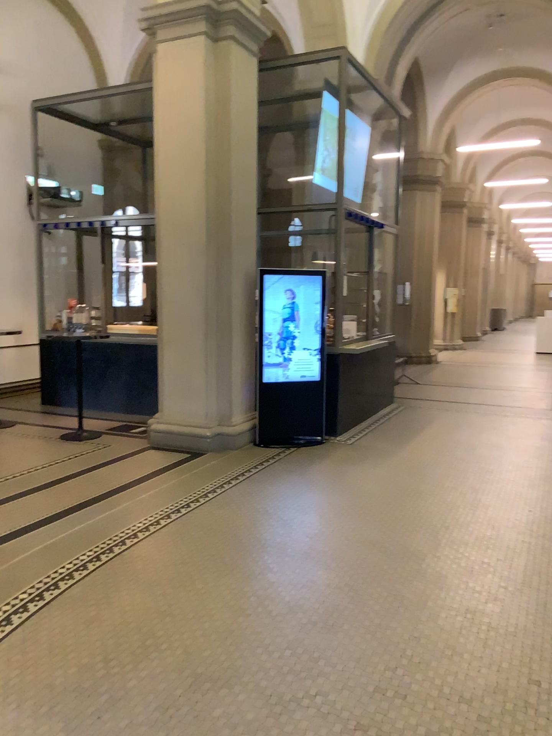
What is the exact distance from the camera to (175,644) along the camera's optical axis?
2689mm

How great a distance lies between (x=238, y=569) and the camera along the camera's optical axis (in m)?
3.42

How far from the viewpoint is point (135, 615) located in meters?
2.92

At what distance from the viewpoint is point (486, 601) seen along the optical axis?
311cm

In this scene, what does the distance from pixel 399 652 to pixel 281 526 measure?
152cm

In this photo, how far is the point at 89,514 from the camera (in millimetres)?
4223

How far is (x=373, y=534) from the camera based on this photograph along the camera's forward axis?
3928 mm

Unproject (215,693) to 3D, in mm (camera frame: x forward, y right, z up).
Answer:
(2361, -228, -1285)

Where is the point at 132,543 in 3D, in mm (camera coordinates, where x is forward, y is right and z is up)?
(3744, -872, -1122)

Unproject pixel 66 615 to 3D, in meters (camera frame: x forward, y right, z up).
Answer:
(2.91, -0.99, -1.22)

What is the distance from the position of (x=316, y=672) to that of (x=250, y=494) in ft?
7.45

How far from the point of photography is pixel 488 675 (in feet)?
8.16

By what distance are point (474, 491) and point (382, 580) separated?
165 cm

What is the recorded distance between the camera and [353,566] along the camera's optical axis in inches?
137

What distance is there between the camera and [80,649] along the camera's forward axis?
2639 millimetres
